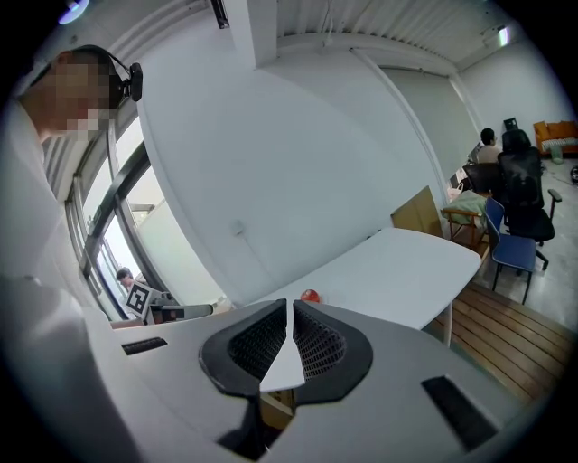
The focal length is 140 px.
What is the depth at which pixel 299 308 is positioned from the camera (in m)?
0.089

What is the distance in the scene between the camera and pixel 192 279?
1.124 m

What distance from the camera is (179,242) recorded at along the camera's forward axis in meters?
1.064

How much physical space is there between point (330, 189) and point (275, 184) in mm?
365

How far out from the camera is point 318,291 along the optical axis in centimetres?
61.3

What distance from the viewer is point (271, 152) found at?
82.7 centimetres

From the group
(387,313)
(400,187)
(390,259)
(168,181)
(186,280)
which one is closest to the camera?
(387,313)

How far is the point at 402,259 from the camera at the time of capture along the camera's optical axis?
0.456 metres

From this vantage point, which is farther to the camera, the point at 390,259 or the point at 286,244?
the point at 286,244

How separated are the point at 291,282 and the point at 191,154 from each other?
117.1 cm

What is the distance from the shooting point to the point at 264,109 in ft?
2.555

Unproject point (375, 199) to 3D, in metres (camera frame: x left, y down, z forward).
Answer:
(-0.636, -0.242, 0.917)

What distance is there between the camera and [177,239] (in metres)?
1.059

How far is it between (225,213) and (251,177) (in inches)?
11.55

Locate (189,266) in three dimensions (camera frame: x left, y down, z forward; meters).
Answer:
(0.954, 0.326, 1.101)

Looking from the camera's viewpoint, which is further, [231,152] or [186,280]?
[186,280]

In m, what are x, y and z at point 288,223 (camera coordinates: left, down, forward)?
(0.012, -0.052, 0.893)

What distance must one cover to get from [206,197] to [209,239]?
283 mm

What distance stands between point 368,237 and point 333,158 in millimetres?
623

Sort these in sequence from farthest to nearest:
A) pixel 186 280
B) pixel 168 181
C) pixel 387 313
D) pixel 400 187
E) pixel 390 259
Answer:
pixel 186 280 > pixel 400 187 > pixel 168 181 > pixel 390 259 > pixel 387 313

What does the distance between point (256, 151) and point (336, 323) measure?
984 mm

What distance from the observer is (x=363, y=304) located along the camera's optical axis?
0.400 metres

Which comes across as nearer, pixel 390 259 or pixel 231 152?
pixel 390 259
